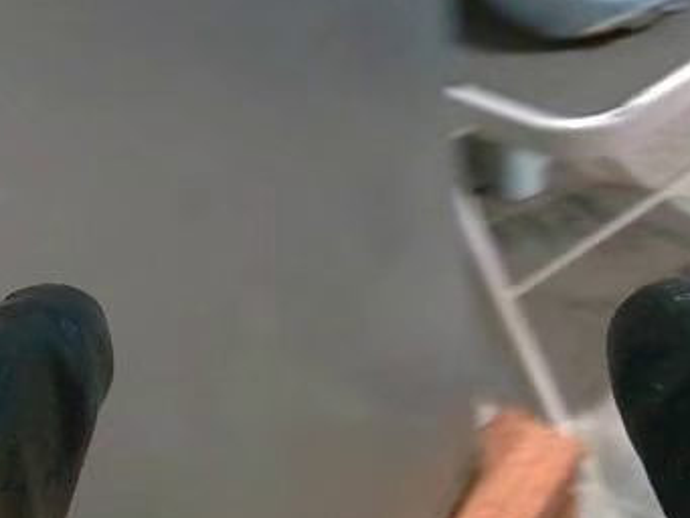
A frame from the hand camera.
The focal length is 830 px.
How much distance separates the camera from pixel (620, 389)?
0.102m

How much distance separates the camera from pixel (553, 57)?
0.861m

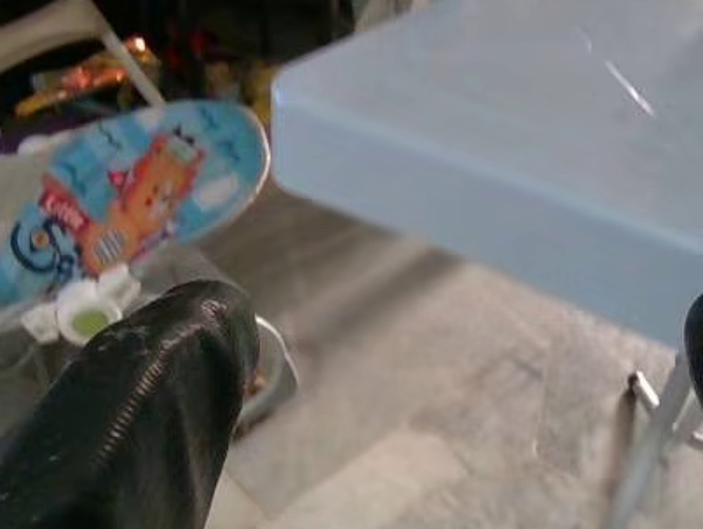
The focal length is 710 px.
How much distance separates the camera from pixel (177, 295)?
0.091m

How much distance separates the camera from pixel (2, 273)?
1.041m

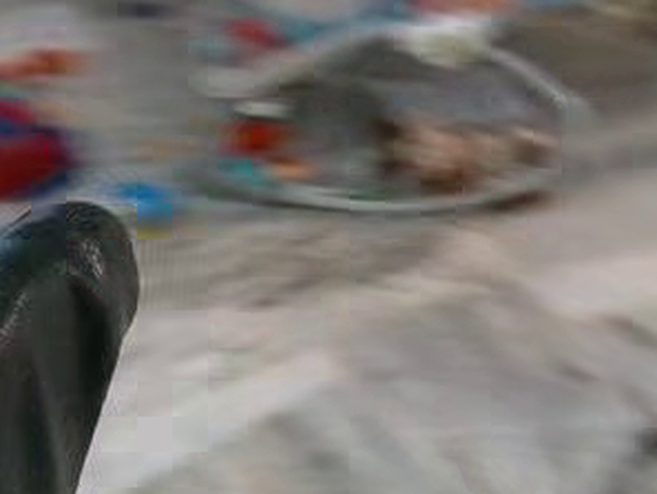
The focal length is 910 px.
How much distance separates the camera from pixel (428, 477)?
0.982m

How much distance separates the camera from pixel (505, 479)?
0.985m

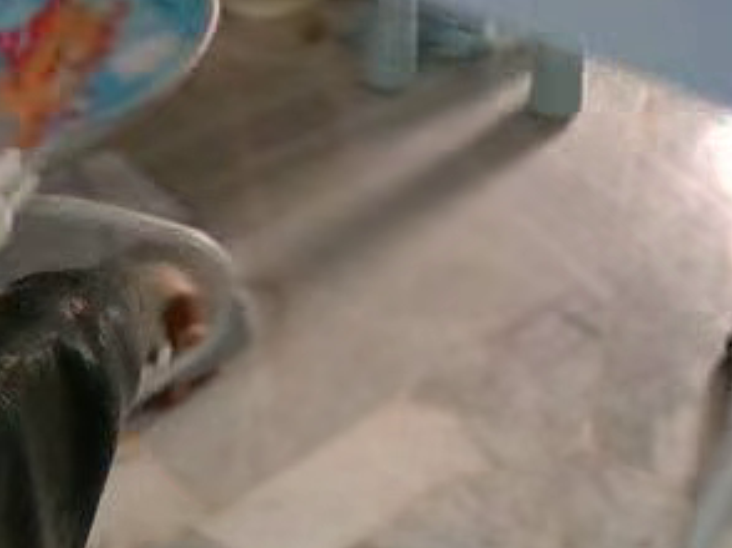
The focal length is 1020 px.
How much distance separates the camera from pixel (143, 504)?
0.946m

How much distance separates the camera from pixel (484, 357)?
1.093m

